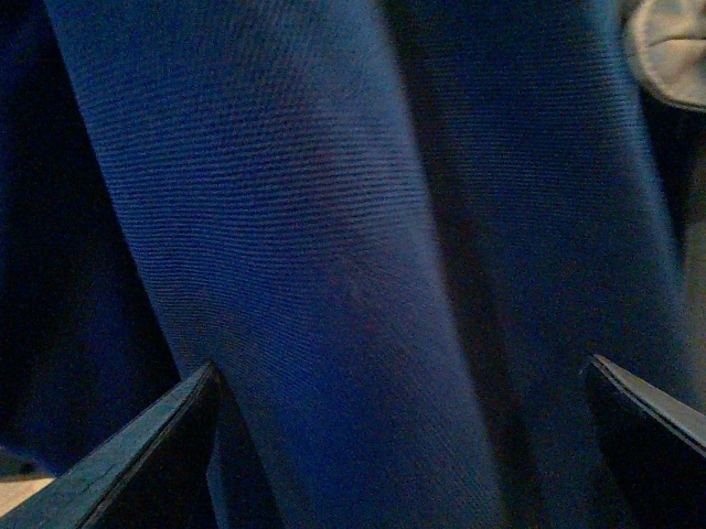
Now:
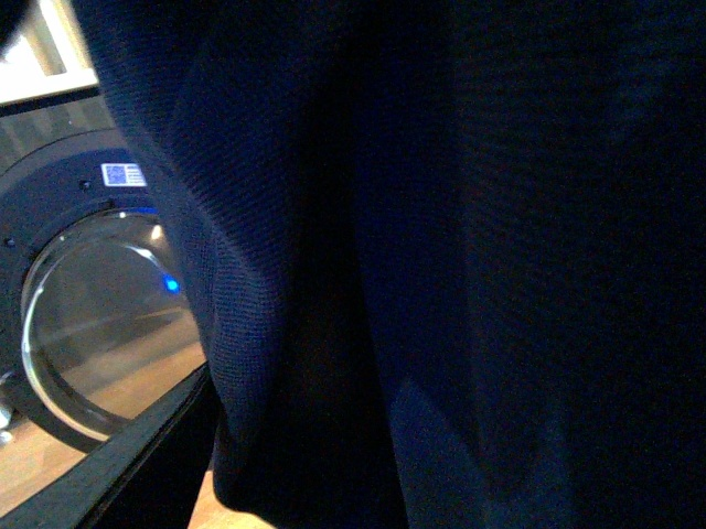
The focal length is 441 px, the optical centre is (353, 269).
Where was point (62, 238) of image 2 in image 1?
out of view
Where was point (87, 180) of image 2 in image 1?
out of view
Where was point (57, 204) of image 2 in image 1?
out of view
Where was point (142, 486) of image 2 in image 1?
on the gripper
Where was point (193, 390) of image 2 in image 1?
on the gripper
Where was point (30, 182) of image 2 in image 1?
out of view
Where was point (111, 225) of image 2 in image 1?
out of view
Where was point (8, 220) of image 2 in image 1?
out of view
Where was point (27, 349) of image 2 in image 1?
out of view
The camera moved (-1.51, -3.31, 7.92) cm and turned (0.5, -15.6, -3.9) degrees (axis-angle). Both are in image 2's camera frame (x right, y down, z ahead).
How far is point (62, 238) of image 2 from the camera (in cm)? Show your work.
Same point in image 1: out of view, so can't triangulate
Depth by eye ~ 54.9 cm
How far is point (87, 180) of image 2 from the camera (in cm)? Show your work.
Same point in image 1: out of view, so can't triangulate
Depth by eye ~ 52.6 cm
